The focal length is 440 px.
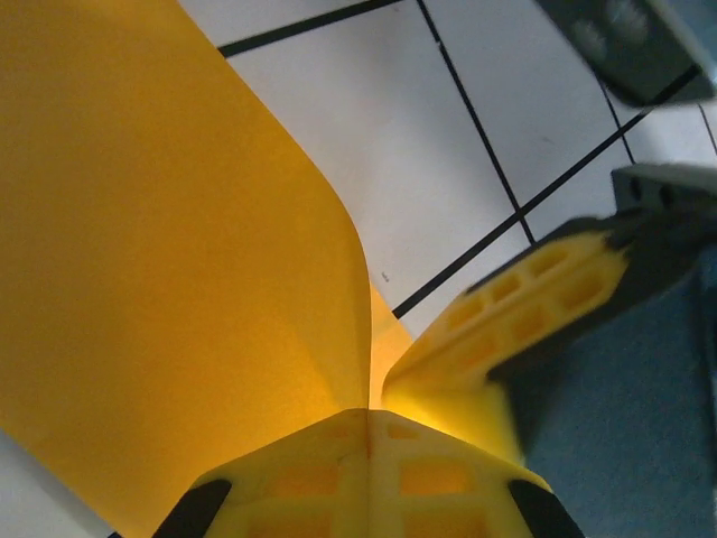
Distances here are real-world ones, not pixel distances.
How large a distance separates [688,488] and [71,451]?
0.13 meters

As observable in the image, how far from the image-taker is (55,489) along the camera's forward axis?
0.341ft

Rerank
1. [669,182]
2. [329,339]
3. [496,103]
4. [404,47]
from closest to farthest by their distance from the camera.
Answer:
[669,182], [329,339], [404,47], [496,103]

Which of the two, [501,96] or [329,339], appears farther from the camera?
[501,96]

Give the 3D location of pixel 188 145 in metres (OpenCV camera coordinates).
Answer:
(-0.048, -0.036, 0.125)

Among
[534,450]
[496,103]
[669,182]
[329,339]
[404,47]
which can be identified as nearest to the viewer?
[534,450]

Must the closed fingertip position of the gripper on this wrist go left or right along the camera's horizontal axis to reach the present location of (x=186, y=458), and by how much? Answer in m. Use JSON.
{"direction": "left", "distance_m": 0.047}

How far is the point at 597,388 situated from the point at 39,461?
12.1 centimetres

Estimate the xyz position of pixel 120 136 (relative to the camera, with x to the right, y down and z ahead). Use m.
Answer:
(-0.063, -0.036, 0.117)

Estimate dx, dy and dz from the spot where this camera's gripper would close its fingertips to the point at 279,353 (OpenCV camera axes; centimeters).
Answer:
(-2.5, -1.0, 4.0)

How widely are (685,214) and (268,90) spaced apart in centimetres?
11.6

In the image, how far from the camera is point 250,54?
13.7 cm

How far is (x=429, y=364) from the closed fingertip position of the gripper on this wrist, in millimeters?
21

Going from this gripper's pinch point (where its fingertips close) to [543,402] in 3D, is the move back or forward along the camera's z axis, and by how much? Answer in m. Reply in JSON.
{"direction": "back", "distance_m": 0.017}

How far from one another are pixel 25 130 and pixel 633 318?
5.39 inches

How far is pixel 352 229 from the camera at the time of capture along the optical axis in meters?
0.15

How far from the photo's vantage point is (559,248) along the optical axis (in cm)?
10.6

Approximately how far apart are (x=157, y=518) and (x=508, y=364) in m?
0.10

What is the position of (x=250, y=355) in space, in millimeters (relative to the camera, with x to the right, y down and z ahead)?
(-31, 25, 129)

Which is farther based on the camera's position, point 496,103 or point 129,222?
point 496,103

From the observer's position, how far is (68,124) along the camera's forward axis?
0.11 m

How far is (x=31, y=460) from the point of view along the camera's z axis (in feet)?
0.34

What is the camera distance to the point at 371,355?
14.9 cm

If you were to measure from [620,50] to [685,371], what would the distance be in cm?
6.9

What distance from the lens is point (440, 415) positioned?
0.09 meters

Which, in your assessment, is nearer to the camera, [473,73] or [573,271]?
[573,271]

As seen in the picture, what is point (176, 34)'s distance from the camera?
12.6 cm
